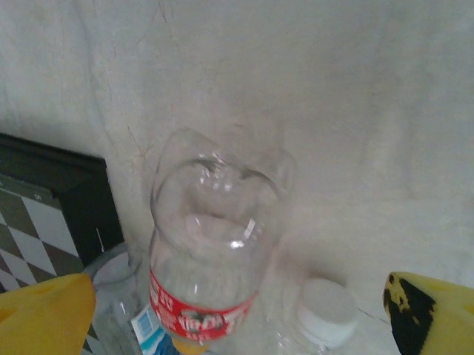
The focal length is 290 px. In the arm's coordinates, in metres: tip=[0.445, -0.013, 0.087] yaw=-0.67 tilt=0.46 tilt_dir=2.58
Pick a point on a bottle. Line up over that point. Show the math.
Bottle: pixel (219, 205)
Going straight down, the gripper lands at: (297, 186)
Offset right in the image ≈ -0.017 m
Offset up in the image ≈ 0.015 m (as if seen from straight overhead; perspective puts the point's pixel below the landing spot)
Image right, in the arm's axes = (cos(yaw), sin(yaw)) = (cos(-0.67), sin(-0.67)) = (0.784, -0.621)
Image up, in the arm's axes = (-sin(yaw), cos(yaw)) = (0.621, 0.784)
Move = offset right · image right + offset up · image up = -0.017 · (0.784, -0.621) + 0.015 · (0.621, 0.784) = (-0.004, 0.022) m
Target = tip + move = (0.445, -0.013) + (-0.004, 0.022) = (0.441, 0.009) m
Length of the move = √((-0.004)² + 0.022²) = 0.022 m
Lined up already (within 0.02 m)? 0.022 ≥ 0.02, so no
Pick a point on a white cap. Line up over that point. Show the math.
White cap: pixel (326, 308)
Going straight down, the gripper lands at: (297, 186)
Offset right in the image ≈ 0.026 m
Offset up in the image ≈ -0.056 m
Image right, in the arm's axes = (cos(yaw), sin(yaw)) = (cos(-0.67), sin(-0.67)) = (0.784, -0.621)
Image up, in the arm's axes = (-sin(yaw), cos(yaw)) = (0.621, 0.784)
Move = offset right · image right + offset up · image up = 0.026 · (0.784, -0.621) + (-0.056) · (0.621, 0.784) = (-0.014, -0.060) m
Target = tip + move = (0.445, -0.013) + (-0.014, -0.060) = (0.431, -0.073) m
Length of the move = √((-0.014)² + (-0.060)²) = 0.062 m
Lined up already (within 0.02 m)? 0.062 ≥ 0.02, so no
